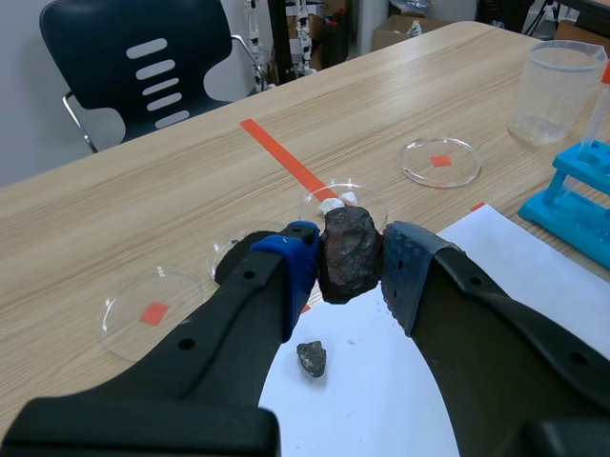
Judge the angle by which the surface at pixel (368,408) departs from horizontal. 0 degrees
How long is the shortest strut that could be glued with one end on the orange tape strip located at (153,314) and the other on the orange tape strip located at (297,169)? 19.2 cm
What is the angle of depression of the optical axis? 46 degrees
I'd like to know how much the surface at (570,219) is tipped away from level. 1 degree
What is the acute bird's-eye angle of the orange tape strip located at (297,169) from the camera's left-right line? 56 degrees
